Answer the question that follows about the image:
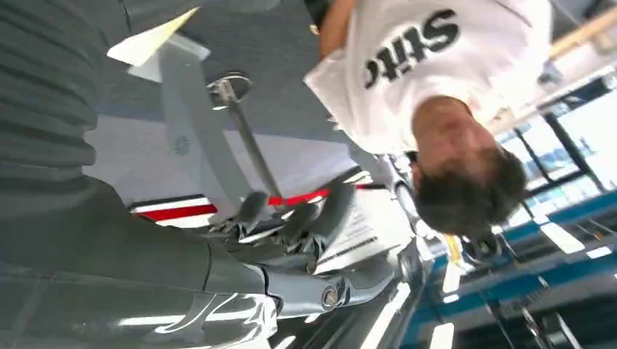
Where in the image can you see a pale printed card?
(357,227)

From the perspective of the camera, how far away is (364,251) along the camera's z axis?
807.8 centimetres

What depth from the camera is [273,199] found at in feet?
6.025

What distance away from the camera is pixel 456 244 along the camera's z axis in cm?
183.1

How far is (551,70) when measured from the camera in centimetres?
232.4

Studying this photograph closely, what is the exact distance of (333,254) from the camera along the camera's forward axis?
8274 millimetres
